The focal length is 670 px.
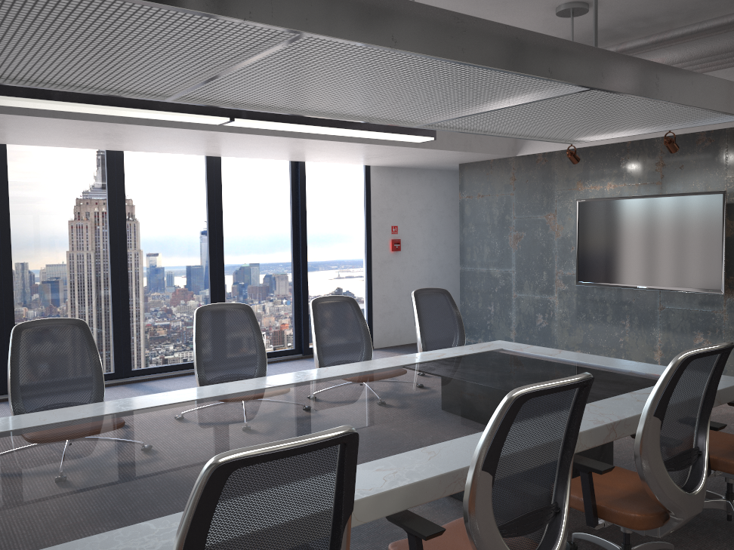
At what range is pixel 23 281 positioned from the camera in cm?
681

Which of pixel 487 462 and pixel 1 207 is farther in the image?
pixel 1 207

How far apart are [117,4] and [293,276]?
22.1ft

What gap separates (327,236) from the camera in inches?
351

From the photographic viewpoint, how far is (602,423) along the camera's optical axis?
9.82 ft

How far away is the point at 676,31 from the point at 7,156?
6.22 m

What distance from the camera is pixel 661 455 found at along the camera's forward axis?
2636 mm

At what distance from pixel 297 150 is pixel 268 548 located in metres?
6.05

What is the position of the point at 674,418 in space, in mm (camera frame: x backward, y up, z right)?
(-2804, -599, 1284)

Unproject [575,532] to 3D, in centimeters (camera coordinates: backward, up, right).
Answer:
(-359, -138, 111)

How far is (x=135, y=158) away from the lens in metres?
7.43

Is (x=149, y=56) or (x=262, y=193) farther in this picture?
(x=262, y=193)

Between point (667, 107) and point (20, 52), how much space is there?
3334 mm

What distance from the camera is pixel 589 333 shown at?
297 inches

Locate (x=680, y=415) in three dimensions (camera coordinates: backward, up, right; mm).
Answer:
(-2829, -591, 1321)

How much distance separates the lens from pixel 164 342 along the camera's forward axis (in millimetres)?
7712

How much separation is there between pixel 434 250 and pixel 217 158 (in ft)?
11.8

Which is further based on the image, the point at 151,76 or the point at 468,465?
the point at 151,76

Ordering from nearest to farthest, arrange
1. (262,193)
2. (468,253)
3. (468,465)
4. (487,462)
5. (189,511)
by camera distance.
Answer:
(189,511), (487,462), (468,465), (262,193), (468,253)

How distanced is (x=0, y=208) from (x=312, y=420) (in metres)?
5.07

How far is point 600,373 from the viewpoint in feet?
13.3

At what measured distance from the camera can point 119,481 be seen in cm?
238

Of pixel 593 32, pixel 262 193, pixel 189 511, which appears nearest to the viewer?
pixel 189 511
